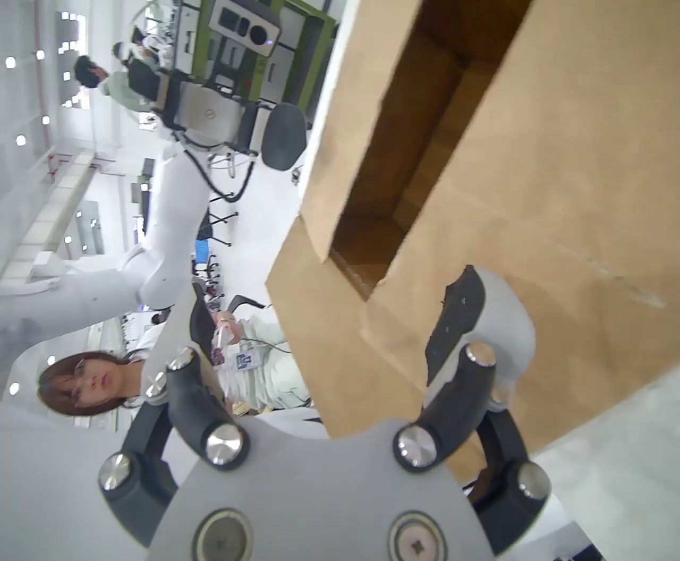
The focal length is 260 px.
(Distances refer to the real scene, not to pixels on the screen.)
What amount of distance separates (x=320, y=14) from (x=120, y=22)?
545.5 cm

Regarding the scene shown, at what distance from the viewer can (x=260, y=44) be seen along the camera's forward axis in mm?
238

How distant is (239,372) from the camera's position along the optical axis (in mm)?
949

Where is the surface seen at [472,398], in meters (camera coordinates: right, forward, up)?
(0.036, 0.061, -0.031)

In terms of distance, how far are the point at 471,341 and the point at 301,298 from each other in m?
0.243

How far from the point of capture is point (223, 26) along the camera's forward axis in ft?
0.723

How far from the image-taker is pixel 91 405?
689 millimetres

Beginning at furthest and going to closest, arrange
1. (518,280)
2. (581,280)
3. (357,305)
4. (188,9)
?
1. (188,9)
2. (357,305)
3. (518,280)
4. (581,280)

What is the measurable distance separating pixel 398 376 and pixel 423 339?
1.54 inches

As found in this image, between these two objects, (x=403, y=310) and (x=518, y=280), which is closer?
(x=518, y=280)

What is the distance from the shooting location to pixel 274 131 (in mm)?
235

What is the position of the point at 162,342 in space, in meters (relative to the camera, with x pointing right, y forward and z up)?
(-0.060, 0.089, -0.025)

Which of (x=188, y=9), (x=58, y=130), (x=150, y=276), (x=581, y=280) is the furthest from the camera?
(x=58, y=130)

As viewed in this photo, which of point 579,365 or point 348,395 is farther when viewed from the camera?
point 348,395

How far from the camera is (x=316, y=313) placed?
277mm

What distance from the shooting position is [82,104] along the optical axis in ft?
15.056

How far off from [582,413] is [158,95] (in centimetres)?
33.3

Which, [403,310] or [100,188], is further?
[100,188]

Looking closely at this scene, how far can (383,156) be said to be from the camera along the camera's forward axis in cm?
32.1

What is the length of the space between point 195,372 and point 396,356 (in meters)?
0.151

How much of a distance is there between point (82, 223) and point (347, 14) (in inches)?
261.35

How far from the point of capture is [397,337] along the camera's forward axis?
19.1 cm

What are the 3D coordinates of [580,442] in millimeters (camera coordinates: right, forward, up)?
(243, 216, -163)
